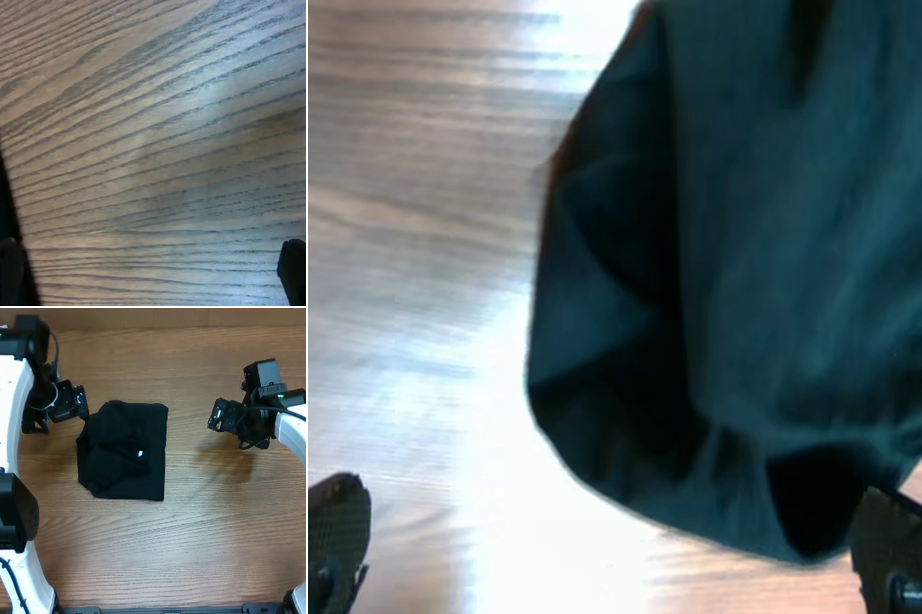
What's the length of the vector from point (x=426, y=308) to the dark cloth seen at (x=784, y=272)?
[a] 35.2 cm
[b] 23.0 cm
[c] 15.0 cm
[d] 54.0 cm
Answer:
c
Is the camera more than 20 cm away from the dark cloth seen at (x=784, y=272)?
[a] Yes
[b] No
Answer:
b
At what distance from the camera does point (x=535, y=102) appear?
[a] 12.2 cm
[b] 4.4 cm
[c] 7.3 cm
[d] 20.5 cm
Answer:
d
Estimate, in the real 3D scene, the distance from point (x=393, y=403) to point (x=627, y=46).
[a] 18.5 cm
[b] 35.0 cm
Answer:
a
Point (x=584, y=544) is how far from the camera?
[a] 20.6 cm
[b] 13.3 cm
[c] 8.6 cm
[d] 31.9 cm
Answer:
d
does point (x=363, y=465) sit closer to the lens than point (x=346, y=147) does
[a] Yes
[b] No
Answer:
b
